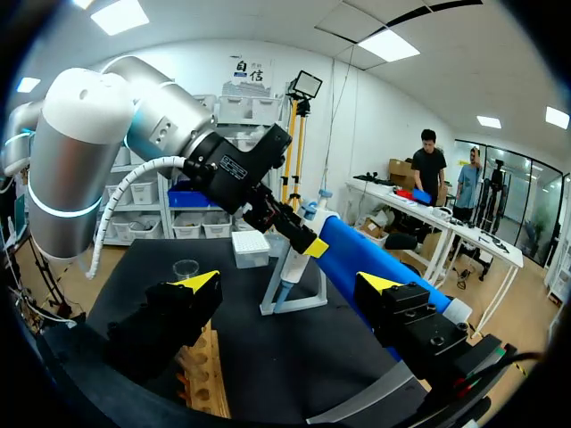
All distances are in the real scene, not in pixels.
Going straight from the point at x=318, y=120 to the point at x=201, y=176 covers 2.51 m.
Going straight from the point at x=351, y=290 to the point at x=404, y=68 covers 3.16 m.
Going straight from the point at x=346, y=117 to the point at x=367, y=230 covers 1.65 m.
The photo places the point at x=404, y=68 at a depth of 1.80 m.
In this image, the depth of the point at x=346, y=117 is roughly 2.46 m.
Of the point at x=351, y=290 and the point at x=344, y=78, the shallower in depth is the point at x=351, y=290.
